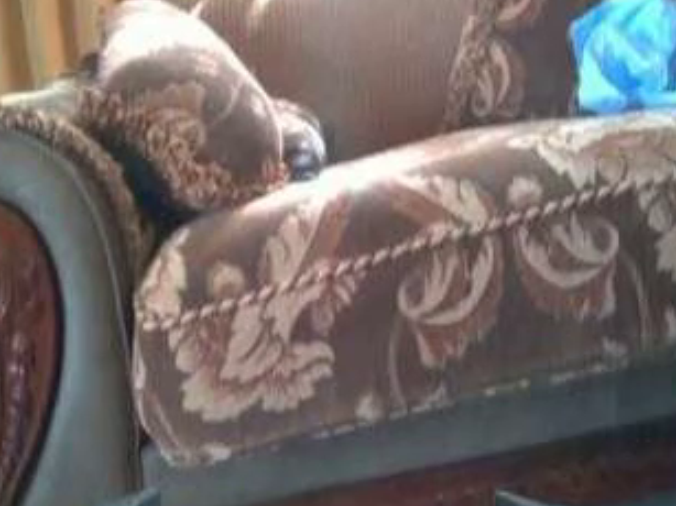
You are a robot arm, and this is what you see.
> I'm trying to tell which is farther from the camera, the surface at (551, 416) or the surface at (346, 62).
the surface at (346, 62)
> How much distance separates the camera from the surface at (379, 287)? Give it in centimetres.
approximately 88.3 centimetres
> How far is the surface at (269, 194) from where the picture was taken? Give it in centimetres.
approximately 101.2 centimetres
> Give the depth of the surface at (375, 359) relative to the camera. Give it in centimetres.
approximately 88.6 centimetres
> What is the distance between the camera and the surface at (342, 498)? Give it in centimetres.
approximately 100.0 centimetres
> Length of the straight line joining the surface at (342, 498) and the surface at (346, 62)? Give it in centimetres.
approximately 90.7 centimetres
